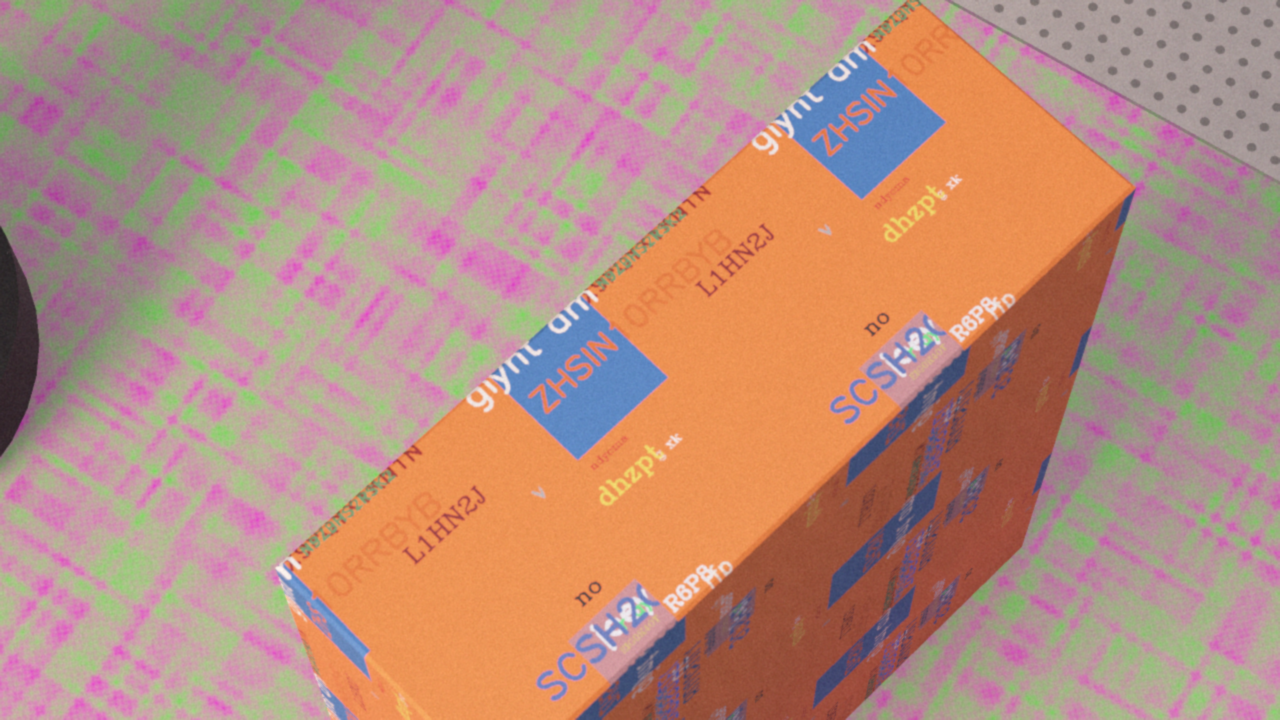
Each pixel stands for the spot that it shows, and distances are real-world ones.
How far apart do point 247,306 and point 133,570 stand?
0.250 feet

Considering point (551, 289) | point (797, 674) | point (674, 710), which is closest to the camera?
point (674, 710)

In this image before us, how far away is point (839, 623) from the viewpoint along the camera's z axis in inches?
26.16

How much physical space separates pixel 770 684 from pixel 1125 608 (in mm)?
146

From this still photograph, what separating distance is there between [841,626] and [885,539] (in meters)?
0.037

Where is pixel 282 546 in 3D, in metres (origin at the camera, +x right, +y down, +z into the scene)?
(-0.090, 0.047, 0.776)

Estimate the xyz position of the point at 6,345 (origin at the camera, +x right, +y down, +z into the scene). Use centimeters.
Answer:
(-15.6, -0.4, 76.3)

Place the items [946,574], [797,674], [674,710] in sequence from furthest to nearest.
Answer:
1. [946,574]
2. [797,674]
3. [674,710]

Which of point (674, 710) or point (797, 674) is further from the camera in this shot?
point (797, 674)

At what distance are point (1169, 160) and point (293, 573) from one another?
1.121 ft

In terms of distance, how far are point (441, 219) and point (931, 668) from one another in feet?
0.571

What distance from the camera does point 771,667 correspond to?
64.3 centimetres

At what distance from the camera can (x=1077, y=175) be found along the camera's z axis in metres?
0.582

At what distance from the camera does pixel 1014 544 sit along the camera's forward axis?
0.762m

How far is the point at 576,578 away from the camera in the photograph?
553mm

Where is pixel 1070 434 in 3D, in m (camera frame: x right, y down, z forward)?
(0.109, 0.019, 0.785)

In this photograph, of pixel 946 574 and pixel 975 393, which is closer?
pixel 975 393

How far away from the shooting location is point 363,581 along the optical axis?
553 millimetres

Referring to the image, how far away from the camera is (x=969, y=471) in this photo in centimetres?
65.4

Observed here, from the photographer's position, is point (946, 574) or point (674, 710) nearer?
point (674, 710)

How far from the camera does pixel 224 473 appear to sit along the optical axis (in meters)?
0.784

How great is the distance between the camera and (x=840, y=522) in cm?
59.4

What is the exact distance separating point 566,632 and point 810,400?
62mm
